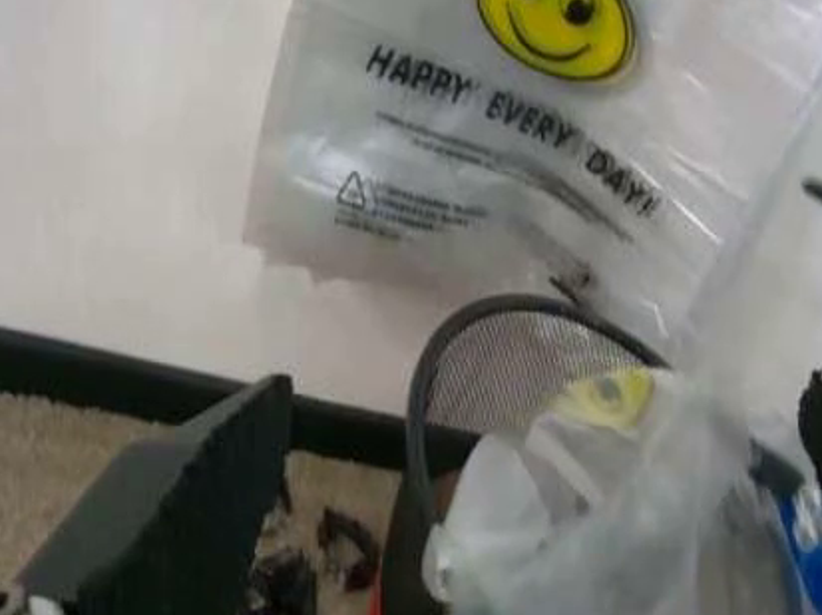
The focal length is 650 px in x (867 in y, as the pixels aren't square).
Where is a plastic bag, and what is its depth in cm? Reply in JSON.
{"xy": [554, 100], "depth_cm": 43.9}
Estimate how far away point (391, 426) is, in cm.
62.8
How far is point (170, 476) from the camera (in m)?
0.085
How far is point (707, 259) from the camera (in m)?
0.438
